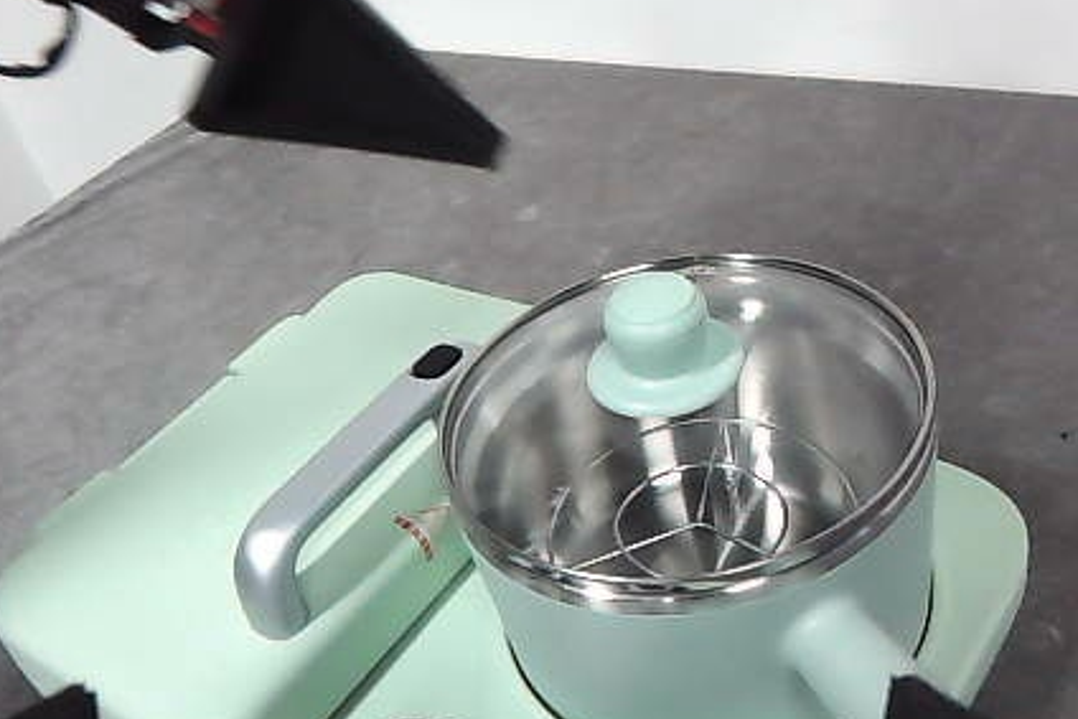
Find the true width of the lid at pixel (677, 369). (Unit: centimetres)
=> Approximately 10.3 centimeters
Could you estimate how far the lid at pixel (677, 369) is from the camera (centimetres)?
=> Approximately 34.2 centimeters
How far off is the pot handle at pixel (275, 534) from whoever took this picture (centimetres)?
=> Approximately 40.2 centimeters
How long do you think the lid at pixel (677, 369) is (centimetres)?
=> Approximately 15.3 centimeters
